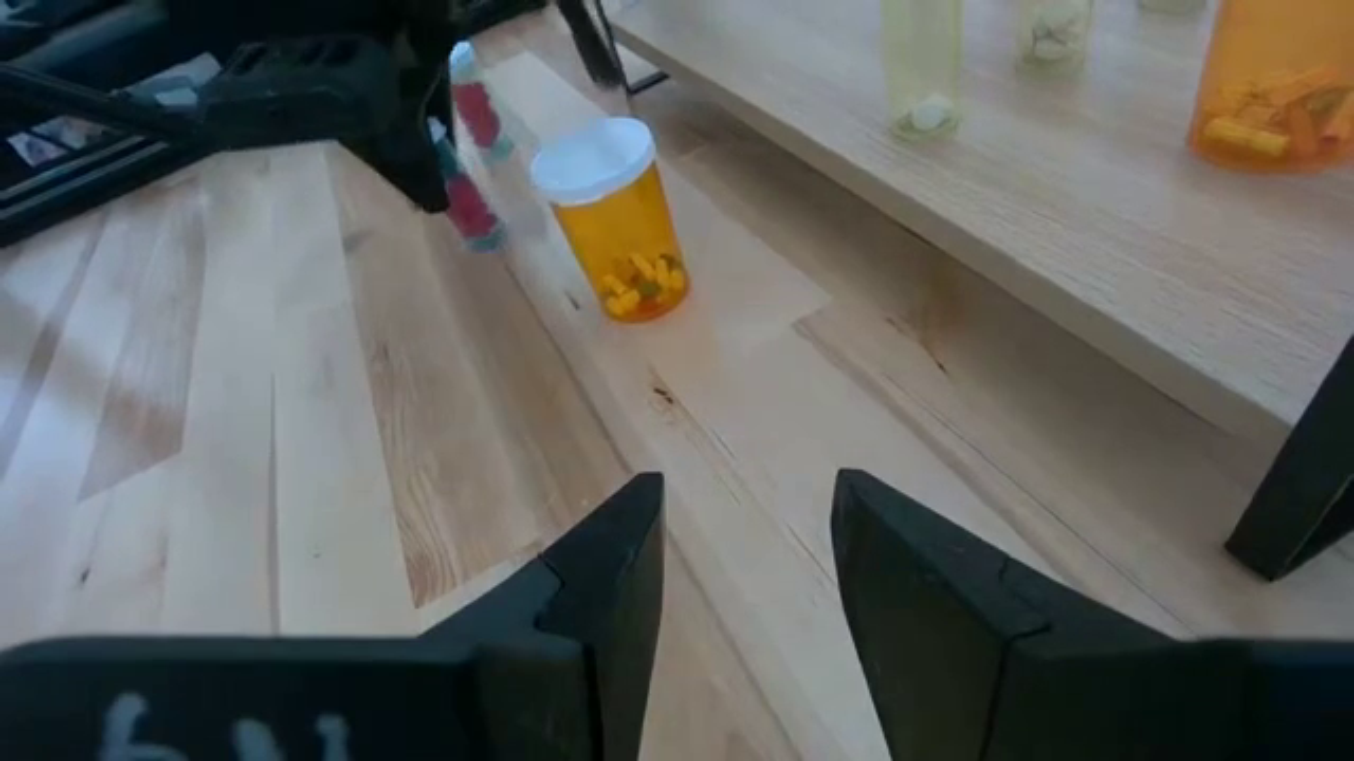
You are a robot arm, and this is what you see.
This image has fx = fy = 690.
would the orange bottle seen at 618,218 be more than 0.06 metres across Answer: no
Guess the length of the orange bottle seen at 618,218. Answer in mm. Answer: roughly 78 millimetres
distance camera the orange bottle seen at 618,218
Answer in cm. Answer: roughly 24.5 centimetres
